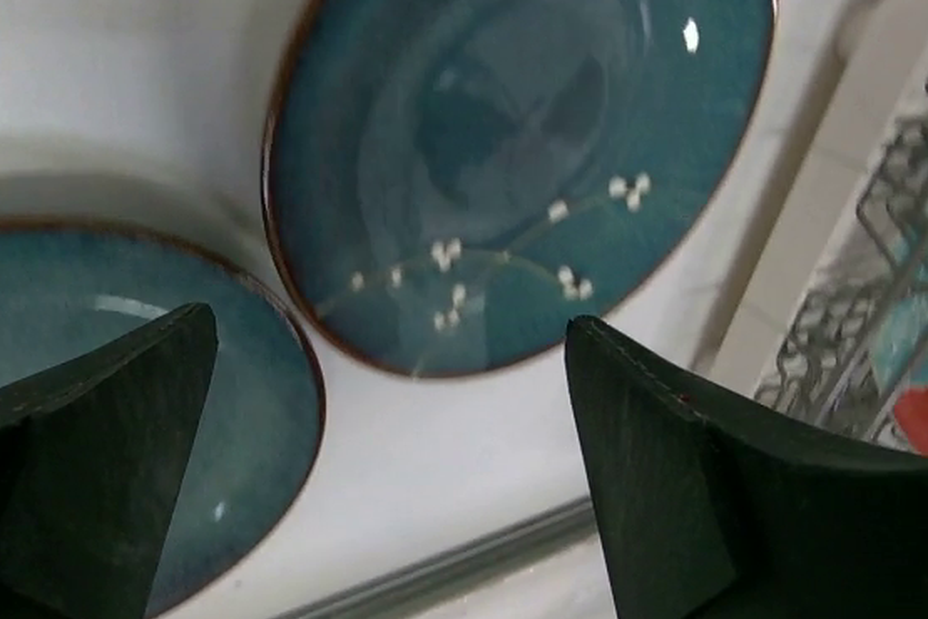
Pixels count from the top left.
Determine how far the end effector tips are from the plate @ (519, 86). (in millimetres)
128 mm
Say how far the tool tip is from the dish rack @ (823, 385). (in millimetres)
393 mm
